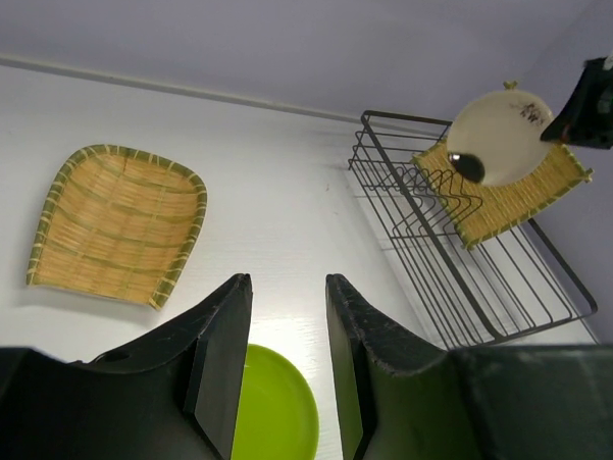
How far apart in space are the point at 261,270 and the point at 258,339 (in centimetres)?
9.2

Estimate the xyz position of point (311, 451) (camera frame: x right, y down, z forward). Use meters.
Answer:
(0.005, 0.214, 0.380)

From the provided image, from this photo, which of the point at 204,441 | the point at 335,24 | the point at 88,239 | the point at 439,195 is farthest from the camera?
the point at 439,195

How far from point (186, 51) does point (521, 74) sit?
2.377 feet

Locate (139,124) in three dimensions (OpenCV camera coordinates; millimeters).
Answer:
(-241, -151, 572)

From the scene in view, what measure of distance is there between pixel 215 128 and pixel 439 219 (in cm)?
42.4

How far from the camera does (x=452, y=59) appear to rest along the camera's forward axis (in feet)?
2.651

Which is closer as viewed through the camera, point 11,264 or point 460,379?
point 460,379

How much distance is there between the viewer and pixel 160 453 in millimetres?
63

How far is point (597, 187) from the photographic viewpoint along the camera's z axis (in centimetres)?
77.0

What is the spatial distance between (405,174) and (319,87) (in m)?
0.236

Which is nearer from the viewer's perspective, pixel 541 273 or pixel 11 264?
pixel 11 264

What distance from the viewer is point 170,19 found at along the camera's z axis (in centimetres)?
59.3

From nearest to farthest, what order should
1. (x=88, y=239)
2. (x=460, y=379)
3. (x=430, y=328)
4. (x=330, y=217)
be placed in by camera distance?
(x=460, y=379) < (x=88, y=239) < (x=430, y=328) < (x=330, y=217)

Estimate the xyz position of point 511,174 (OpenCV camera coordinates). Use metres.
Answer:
(0.301, -0.081, 0.586)

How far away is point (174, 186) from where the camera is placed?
1.663 feet

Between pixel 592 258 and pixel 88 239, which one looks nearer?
pixel 88 239

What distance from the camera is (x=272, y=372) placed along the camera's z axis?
415mm

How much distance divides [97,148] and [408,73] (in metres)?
0.603

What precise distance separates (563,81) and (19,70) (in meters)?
0.972

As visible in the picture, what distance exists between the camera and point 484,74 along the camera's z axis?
34.14 inches

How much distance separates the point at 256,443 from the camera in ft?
1.229

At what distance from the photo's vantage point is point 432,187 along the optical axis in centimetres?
74.7
